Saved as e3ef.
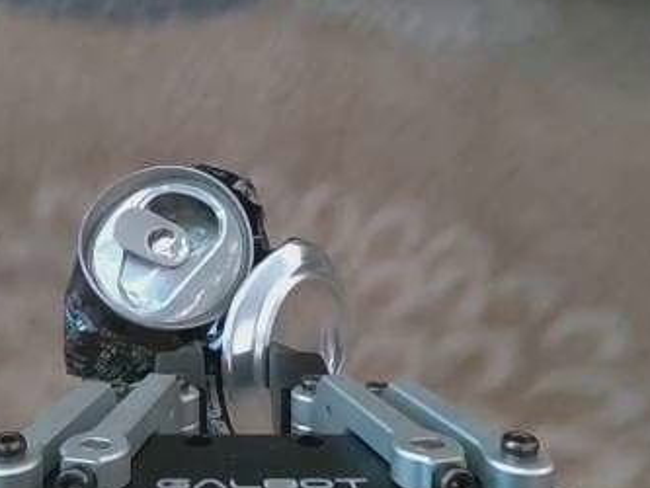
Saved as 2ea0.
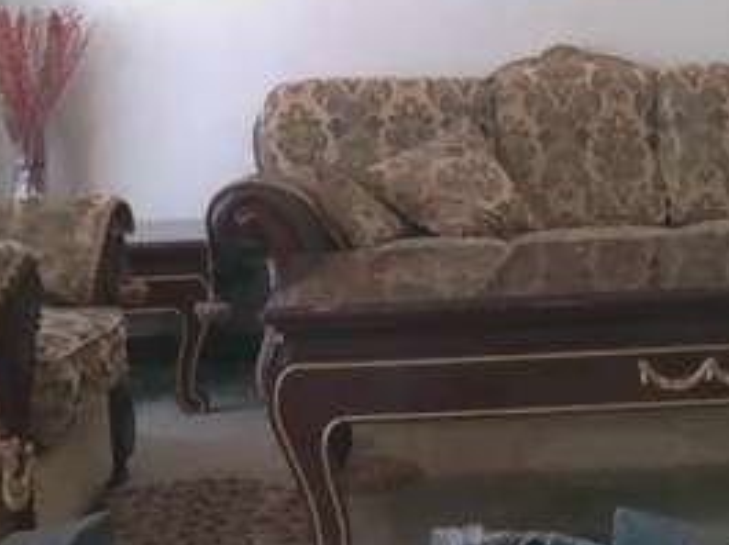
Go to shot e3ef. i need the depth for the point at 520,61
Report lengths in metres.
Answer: 0.757
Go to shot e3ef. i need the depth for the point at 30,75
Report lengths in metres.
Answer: 0.557
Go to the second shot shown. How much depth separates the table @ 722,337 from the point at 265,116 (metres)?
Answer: 1.748
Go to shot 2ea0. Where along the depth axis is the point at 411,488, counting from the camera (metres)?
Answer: 2.426
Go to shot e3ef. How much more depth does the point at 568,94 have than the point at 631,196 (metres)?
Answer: 0.122
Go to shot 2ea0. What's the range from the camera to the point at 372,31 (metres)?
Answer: 3.830
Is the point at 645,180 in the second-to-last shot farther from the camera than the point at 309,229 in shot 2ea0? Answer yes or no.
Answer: No.
